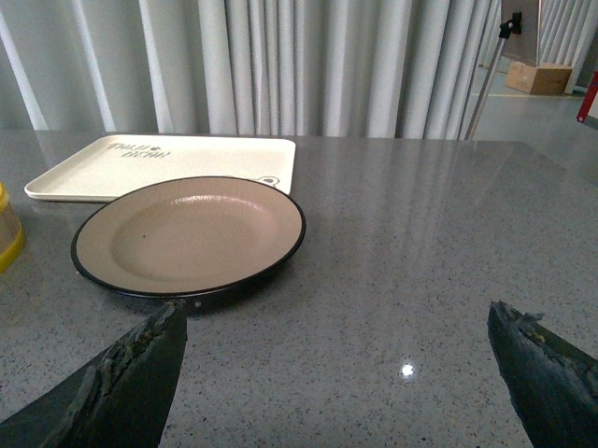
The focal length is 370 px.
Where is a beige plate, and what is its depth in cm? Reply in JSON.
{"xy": [190, 237], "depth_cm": 41.4}
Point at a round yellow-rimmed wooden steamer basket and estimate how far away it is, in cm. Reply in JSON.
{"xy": [11, 229], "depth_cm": 40.0}
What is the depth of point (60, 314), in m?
0.33
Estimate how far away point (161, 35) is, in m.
0.69
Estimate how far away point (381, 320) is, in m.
0.33
